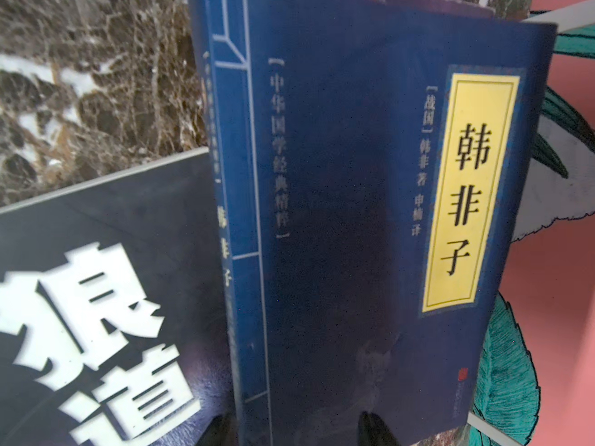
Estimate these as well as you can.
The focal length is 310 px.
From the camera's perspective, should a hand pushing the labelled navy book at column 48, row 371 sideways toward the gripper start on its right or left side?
left

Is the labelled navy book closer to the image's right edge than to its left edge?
no

